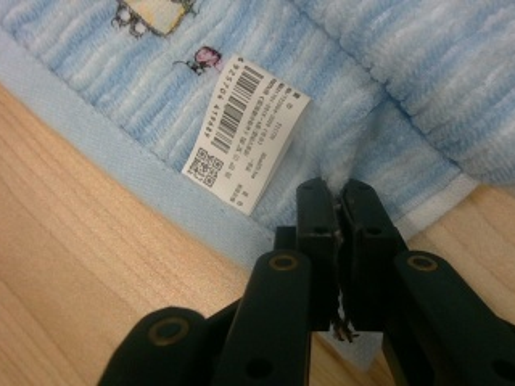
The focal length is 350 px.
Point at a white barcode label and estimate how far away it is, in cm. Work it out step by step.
Position in the image: (247, 134)
Edges: (205, 115), (282, 156)
Size in the image = √((282 - 205)² + (156 - 115)²) = 87 px
Real size ≈ 2.4 cm
Depth = focal length · real size / size in the image = 350 · 2.4 / 87 = 9.7 cm
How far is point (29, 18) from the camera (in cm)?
11.8
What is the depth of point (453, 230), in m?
0.114
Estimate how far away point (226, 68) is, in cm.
9.8
